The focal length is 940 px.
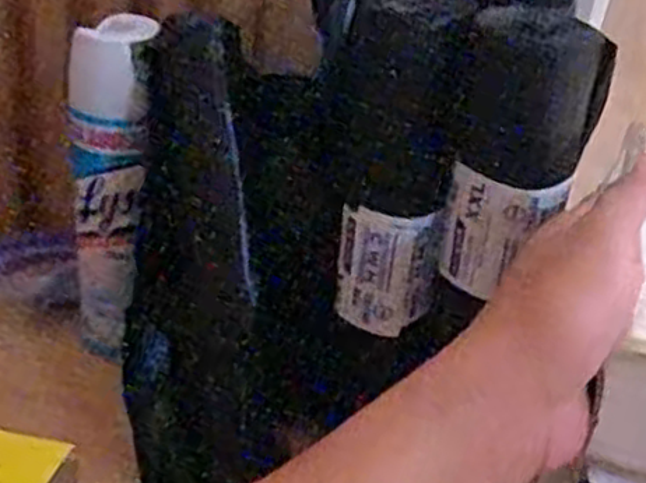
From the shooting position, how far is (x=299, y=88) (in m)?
0.465

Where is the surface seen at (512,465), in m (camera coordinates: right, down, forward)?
(0.057, 0.067, 0.281)

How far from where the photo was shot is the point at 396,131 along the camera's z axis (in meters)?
0.448

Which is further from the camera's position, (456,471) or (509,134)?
(509,134)

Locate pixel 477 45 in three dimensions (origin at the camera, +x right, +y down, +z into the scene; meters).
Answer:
(0.071, -0.090, 0.423)

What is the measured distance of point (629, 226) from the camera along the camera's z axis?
11.80 inches

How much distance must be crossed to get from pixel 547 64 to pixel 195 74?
6.76 inches

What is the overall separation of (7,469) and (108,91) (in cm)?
18.4

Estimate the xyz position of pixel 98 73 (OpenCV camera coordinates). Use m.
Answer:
(-0.110, -0.084, 0.476)

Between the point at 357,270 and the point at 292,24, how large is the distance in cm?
15.1

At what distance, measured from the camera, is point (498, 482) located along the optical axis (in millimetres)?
279

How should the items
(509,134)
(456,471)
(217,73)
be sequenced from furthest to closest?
(217,73) > (509,134) > (456,471)

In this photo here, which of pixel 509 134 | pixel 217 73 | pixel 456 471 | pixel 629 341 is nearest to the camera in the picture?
pixel 456 471

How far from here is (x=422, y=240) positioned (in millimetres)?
428

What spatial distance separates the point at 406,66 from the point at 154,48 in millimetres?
126

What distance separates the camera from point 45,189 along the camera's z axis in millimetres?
594

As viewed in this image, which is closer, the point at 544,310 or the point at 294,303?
the point at 544,310

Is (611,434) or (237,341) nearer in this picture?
(611,434)

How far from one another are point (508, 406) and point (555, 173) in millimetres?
159

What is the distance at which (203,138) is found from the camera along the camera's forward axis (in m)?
0.466

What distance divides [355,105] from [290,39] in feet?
0.251

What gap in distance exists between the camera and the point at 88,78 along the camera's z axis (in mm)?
480

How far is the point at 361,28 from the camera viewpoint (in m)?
0.451
